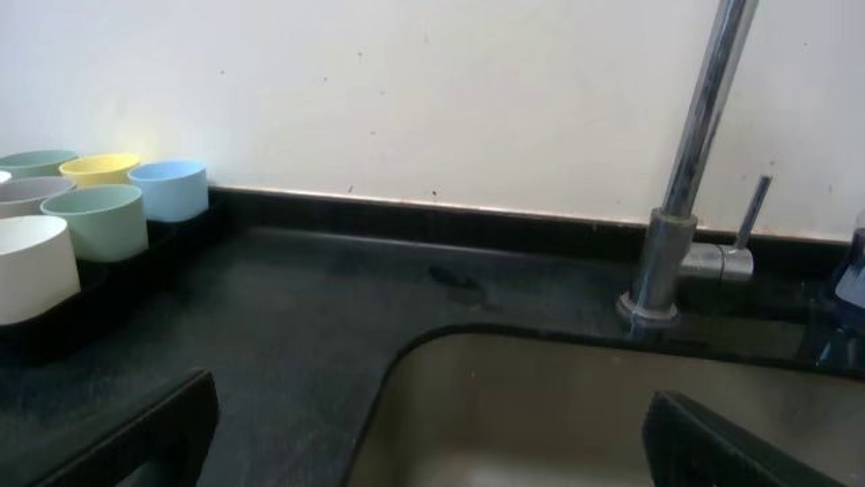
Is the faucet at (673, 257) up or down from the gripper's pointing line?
It's down in the gripper's frame.
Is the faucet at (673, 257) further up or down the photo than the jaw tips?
The faucet at (673, 257) is further up in the photo.
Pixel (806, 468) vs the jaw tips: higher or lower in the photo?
In the photo, pixel (806, 468) appears lower than the jaw tips.
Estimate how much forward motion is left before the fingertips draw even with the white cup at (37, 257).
20.9 cm or so.
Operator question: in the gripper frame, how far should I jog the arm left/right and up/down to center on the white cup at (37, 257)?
Go 29.6 cm left and 8.5 cm down.
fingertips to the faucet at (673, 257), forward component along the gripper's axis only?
It's 26.4 cm.
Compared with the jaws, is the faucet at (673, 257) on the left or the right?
Right, no doubt.
